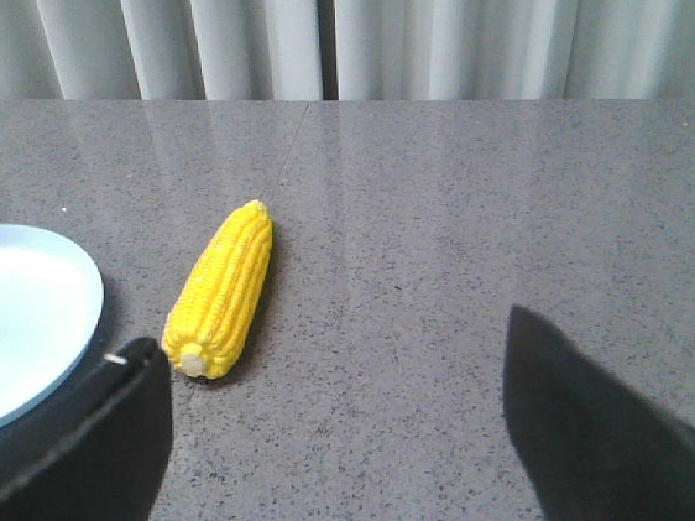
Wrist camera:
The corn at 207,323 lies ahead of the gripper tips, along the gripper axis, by 21.7cm.
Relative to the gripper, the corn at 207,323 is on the left.
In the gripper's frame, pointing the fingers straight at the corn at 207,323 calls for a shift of 7.7cm left and 11.9cm down.
